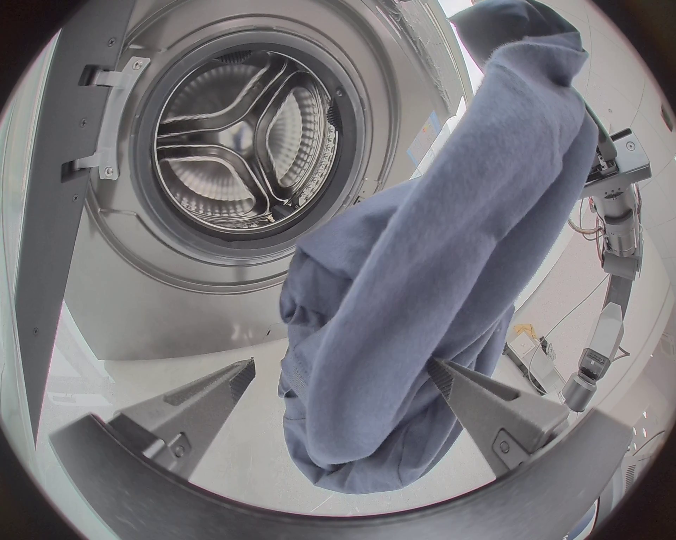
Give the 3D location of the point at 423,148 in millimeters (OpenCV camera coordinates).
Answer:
(181, -258, 324)

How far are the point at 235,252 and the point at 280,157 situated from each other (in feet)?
1.127

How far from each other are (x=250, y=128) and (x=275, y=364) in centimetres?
62.4

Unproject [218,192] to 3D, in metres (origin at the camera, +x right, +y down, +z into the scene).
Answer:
(-0.320, -0.206, 0.412)

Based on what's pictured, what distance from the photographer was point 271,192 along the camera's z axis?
507 millimetres

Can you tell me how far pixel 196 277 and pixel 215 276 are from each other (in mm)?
31

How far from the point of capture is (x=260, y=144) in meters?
0.388

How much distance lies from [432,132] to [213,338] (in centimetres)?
65.4

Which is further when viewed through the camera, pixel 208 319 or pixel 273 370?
pixel 273 370

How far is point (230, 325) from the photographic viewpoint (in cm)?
35.0

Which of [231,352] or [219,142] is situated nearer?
[219,142]

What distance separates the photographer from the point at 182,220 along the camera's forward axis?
218 millimetres

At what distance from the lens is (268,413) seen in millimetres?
346

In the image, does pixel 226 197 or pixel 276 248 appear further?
pixel 226 197

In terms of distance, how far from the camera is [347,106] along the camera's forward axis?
207mm

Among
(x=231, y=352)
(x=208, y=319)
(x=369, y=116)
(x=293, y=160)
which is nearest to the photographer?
(x=369, y=116)

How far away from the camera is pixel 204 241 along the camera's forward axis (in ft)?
0.729

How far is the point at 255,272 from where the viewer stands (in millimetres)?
307

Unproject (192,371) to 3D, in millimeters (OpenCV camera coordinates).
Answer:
(-342, 239, 322)

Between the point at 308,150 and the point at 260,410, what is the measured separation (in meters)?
0.697

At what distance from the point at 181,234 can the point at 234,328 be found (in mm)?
249

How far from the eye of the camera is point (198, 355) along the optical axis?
0.350 metres

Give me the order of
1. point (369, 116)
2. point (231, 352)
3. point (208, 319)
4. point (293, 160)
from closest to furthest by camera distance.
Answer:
1. point (369, 116)
2. point (208, 319)
3. point (231, 352)
4. point (293, 160)
